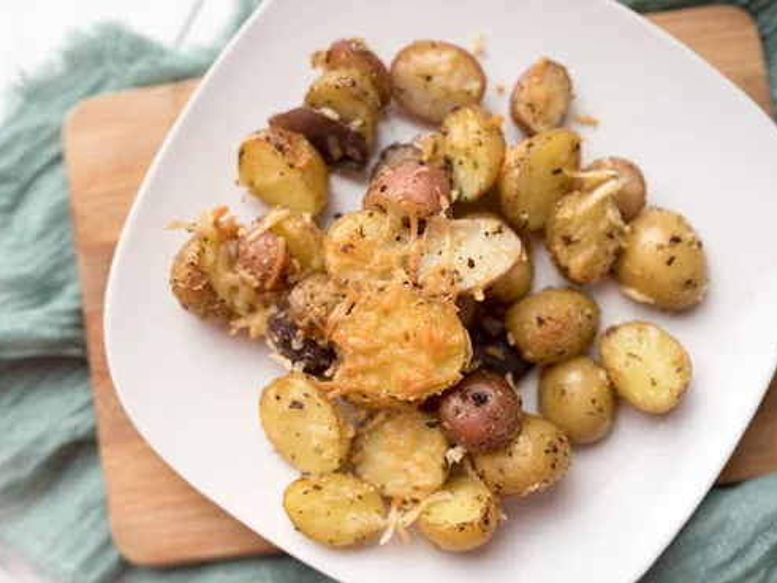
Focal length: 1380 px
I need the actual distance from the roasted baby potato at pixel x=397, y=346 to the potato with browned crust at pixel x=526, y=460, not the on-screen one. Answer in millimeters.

65 millimeters.

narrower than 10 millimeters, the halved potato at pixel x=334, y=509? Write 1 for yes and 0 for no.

0

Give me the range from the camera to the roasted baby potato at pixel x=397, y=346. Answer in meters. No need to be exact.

0.48 meters.

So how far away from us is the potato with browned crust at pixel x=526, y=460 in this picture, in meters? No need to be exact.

0.50 meters.

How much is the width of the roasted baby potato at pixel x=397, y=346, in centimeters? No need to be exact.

4 centimeters.

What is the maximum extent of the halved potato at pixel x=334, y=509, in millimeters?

38 millimeters.

